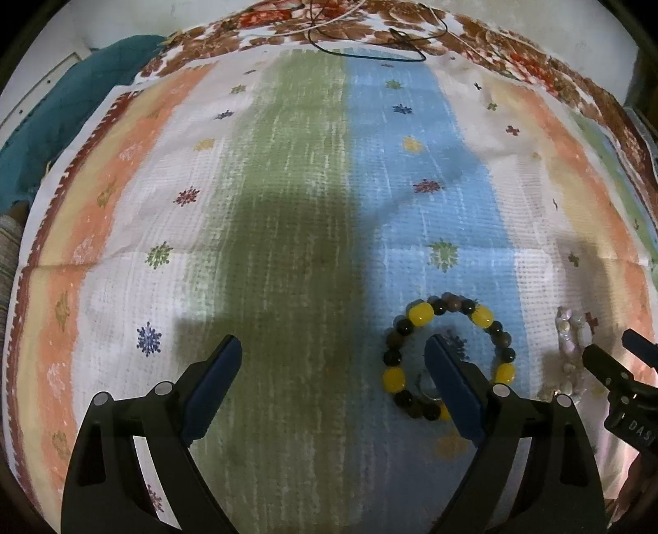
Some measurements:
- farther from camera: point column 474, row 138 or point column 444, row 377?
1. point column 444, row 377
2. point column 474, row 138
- 2
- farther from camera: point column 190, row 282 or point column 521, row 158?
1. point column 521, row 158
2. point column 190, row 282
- 1
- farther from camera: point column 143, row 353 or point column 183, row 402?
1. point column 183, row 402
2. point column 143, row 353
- 2
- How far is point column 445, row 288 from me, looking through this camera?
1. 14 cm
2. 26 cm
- 1
